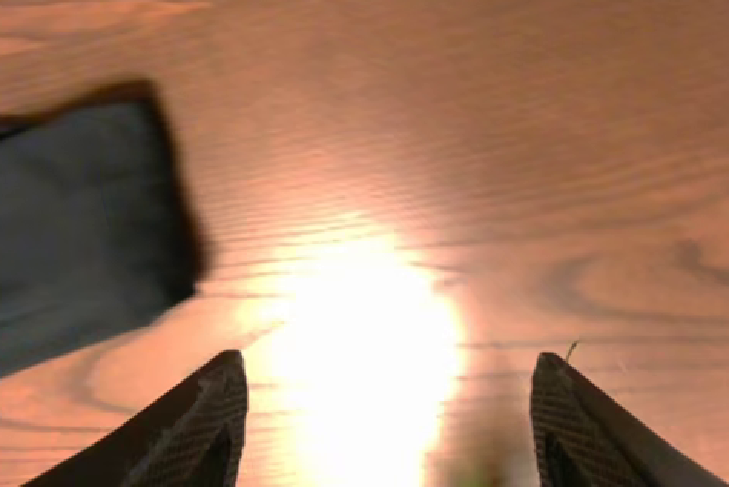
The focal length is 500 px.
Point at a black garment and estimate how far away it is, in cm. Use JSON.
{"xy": [51, 257], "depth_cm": 28.2}
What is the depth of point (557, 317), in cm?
30.1
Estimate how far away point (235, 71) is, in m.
0.282
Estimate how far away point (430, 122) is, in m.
0.280
